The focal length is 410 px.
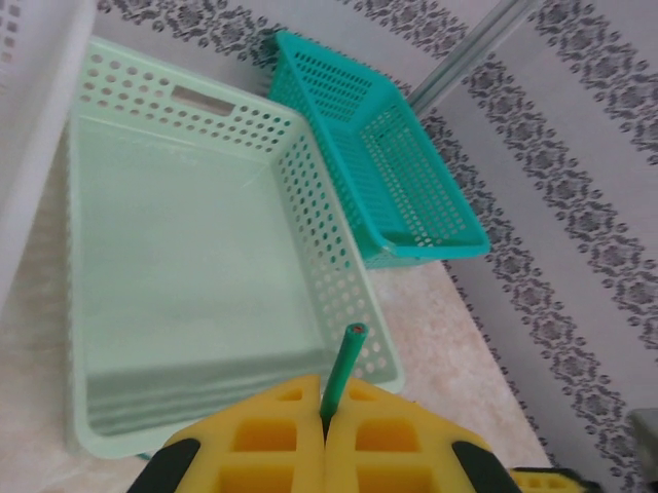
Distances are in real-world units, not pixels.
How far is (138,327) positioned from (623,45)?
0.709 m

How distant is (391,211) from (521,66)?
324mm

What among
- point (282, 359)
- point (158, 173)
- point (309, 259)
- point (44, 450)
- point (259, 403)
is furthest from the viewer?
point (309, 259)

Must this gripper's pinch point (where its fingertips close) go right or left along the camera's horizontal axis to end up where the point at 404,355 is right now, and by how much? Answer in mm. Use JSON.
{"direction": "right", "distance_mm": 101}

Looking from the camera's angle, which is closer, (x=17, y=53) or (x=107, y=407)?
(x=107, y=407)

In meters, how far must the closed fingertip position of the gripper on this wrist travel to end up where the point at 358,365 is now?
0.307

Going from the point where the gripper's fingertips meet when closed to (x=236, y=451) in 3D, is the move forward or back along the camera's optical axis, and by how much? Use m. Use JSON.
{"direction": "back", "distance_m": 0.027}

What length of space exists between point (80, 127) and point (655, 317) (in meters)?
0.731

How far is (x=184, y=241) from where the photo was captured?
389mm

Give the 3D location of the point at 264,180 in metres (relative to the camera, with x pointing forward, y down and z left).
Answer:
(0.509, -0.087, 0.072)

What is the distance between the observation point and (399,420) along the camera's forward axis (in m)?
0.072

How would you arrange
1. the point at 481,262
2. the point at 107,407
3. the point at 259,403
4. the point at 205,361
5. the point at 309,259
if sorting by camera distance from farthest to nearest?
the point at 481,262 → the point at 309,259 → the point at 205,361 → the point at 107,407 → the point at 259,403

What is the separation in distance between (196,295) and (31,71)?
24.3cm

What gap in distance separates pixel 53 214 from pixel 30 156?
0.113 metres

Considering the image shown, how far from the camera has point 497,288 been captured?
0.696m

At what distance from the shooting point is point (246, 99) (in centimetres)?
43.9

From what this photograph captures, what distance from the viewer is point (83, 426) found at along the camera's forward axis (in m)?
0.198

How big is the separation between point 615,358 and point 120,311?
64.4cm

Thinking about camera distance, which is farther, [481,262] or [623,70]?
[481,262]

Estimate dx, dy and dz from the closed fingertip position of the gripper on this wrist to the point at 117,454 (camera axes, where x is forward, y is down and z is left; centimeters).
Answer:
(10.7, 6.8, 10.3)

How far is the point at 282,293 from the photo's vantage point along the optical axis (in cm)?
43.0

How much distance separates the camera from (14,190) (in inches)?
8.51

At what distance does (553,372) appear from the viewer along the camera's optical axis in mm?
633

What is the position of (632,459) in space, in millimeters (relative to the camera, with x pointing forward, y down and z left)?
(561, 294, -435)

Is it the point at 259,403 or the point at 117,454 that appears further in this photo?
the point at 117,454

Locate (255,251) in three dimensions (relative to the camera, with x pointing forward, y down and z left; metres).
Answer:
(0.438, 0.001, 0.072)

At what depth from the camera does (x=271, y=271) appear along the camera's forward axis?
43.7cm
